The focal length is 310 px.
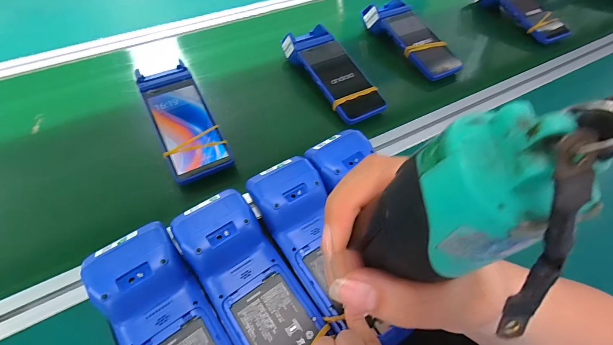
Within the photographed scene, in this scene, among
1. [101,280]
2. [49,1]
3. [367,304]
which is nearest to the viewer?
[367,304]

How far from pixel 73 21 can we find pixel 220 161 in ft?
2.38

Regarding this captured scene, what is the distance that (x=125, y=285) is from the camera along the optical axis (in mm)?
279

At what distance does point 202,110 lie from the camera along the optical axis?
1.477 ft

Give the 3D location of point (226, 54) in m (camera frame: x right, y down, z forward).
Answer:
(-0.187, -0.276, 0.722)

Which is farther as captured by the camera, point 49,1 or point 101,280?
point 49,1

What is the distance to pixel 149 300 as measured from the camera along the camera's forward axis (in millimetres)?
290

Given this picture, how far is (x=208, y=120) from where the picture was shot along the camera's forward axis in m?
0.44

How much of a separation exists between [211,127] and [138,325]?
258mm

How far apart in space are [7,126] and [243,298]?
17.96 inches

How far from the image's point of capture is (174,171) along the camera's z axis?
1.334 ft

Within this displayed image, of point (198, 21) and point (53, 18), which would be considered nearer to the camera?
point (198, 21)

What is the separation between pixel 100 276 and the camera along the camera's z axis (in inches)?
10.93

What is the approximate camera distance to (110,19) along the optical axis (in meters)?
0.81

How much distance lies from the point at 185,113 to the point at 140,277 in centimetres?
24.3

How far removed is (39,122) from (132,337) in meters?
0.39

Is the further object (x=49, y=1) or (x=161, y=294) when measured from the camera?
(x=49, y=1)

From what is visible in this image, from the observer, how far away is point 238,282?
0.31 m

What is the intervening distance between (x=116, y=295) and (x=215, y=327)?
0.09 m

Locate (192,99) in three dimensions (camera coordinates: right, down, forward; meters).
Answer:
(-0.170, -0.109, 0.461)

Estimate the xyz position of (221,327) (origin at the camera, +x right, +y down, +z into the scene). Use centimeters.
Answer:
(-8.1, 14.8, 29.4)

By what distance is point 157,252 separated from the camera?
0.30m

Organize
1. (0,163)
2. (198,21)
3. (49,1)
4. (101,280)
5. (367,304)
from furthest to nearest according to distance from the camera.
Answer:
(49,1), (198,21), (0,163), (101,280), (367,304)
